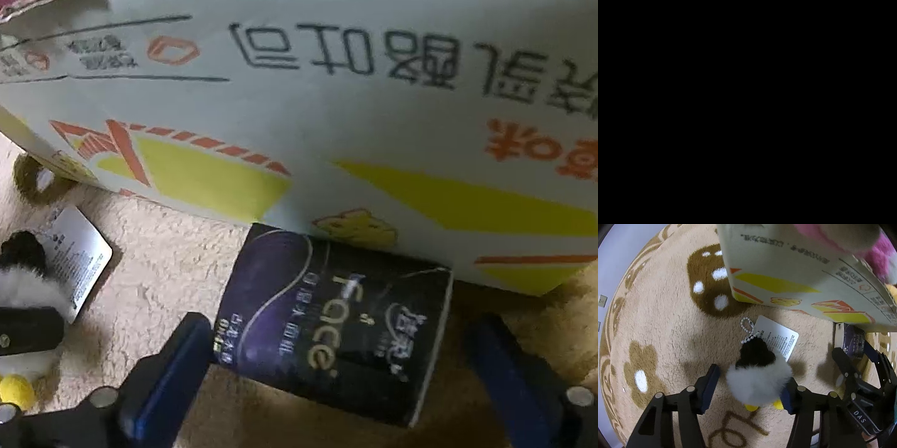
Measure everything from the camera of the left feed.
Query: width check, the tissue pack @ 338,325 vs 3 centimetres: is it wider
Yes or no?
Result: yes
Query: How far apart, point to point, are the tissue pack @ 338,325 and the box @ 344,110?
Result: 6.4 centimetres
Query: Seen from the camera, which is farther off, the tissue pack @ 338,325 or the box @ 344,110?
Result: the tissue pack
